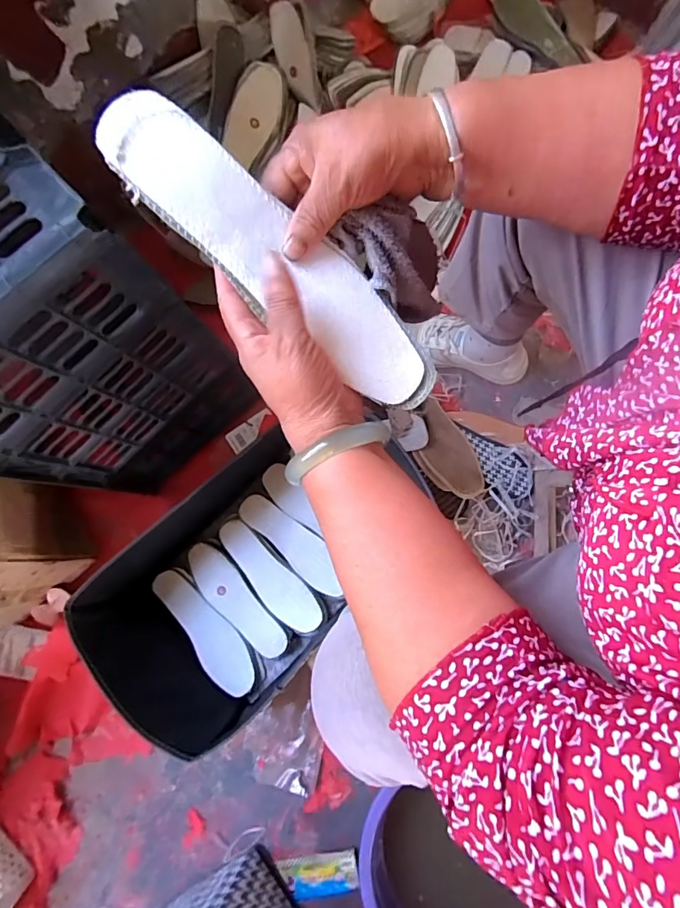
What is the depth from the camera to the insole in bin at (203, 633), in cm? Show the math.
Edge pixels: (167, 570), (246, 695)
Physical size across the view: about 24.0 cm
Size in the image = sqrt((246 - 167)^2 + (695 - 570)^2) = 148 px
Focal length: about 450 px
Distance = focal length * physical size / size in the image = 450 * 24.0 / 148 = 73.0 cm
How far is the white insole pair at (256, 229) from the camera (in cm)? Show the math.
Edge pixels: (104, 110), (426, 398)
Physical size across the view: about 28.7 cm
Size in the image = sqrt((426 - 104)^2 + (398 - 110)^2) = 432 px
Distance = focal length * physical size / size in the image = 450 * 28.7 / 432 = 29.9 cm
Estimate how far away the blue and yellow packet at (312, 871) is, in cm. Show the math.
Edge pixels: (280, 874), (357, 861)
Physical size across the view: about 11.9 cm
Size in the image = sqrt((357 - 280)^2 + (874 - 861)^2) = 78 px
Distance = focal length * physical size / size in the image = 450 * 11.9 / 78 = 68.7 cm
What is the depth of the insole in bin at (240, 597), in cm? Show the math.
Edge pixels: (190, 549), (283, 653)
Physical size across the view: about 22.5 cm
Size in the image = sqrt((283 - 190)^2 + (653 - 549)^2) = 140 px
Distance = focal length * physical size / size in the image = 450 * 22.5 / 140 = 72.3 cm
